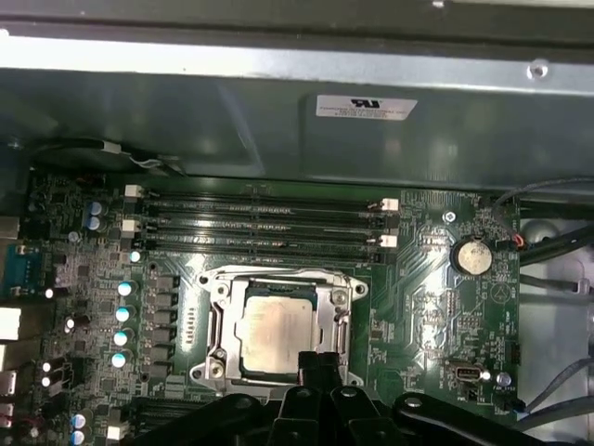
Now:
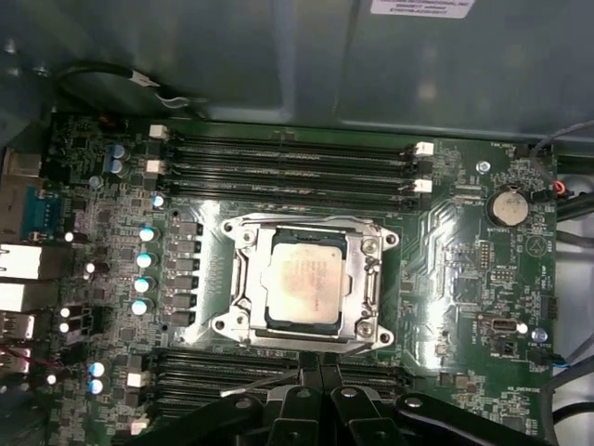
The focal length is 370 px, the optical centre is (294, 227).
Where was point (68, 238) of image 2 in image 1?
[48, 294]
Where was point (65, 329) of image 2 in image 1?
[46, 383]
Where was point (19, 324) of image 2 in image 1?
[1, 381]
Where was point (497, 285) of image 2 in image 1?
[463, 331]
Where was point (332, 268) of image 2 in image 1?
[303, 320]
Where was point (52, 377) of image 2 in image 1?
[34, 431]
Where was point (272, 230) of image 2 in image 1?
[245, 283]
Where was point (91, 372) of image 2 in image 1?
[73, 423]
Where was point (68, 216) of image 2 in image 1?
[48, 270]
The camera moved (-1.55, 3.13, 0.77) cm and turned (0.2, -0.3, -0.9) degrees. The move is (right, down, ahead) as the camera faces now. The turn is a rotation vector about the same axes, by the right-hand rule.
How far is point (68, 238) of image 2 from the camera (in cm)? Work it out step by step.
Match in image 1: (48, 294)
Lens distortion: small
Without the rotation = (48, 294) rotated by (-0.2, 0.3, 0.9) degrees = (50, 291)
Parallax in y = 291 − 238 = 53 px
Pixels from centre = 291 − 227 = 64 px
Depth = (focal length × move down − pixels from centre × move ahead) ÷ parallax = (370 × 3.13 − 64 × 0.77) ÷ 53 = (1158.1 − 49.28) ÷ 53 = 1108.82 ÷ 53 = 20.9 cm
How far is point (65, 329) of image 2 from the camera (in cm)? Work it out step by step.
Match in image 1: (46, 383)
Lens distortion: small
Without the rotation = (46, 383) rotated by (-0.2, 0.3, 0.9) degrees = (46, 380)
Parallax in y = 380 − 329 = 51 px
Pixels from centre = 380 − 227 = 153 px
Depth = (focal length × move down − pixels from centre × move ahead) ÷ parallax = (370 × 3.13 − 153 × 0.77) ÷ 51 = (1158.1 − 117.81) ÷ 51 = 1040.29 ÷ 51 = 20.4 cm
